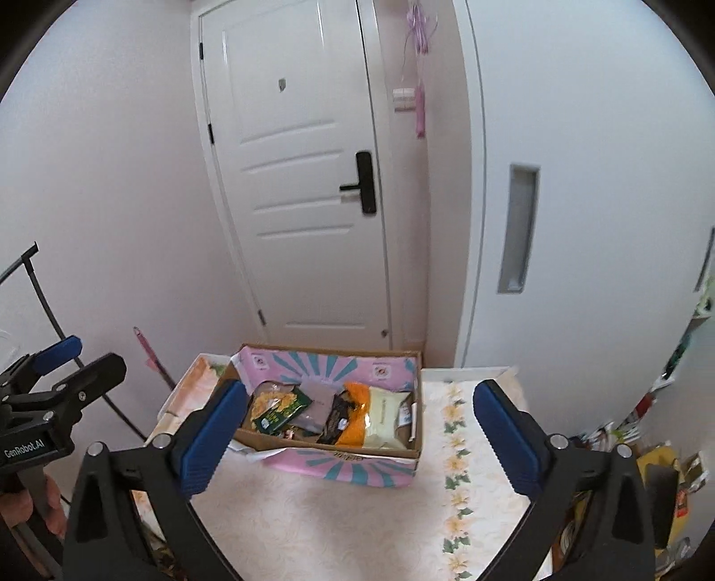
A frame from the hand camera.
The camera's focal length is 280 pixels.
Which lies at a shorter distance from the camera: the spot at pixel (332, 360) or the spot at pixel (351, 124)? Tell me briefly.
Answer: The spot at pixel (332, 360) is closer.
Can you see the box?
Answer: Yes
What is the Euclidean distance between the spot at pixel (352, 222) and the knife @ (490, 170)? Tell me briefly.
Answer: This photo doesn't show any knife.
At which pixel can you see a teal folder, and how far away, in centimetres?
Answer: The camera can't see the teal folder from here.
Work out how far the spot at pixel (296, 467) is from the camera's viewpoint. Tell me briefly.
Answer: Looks like 34.6cm.
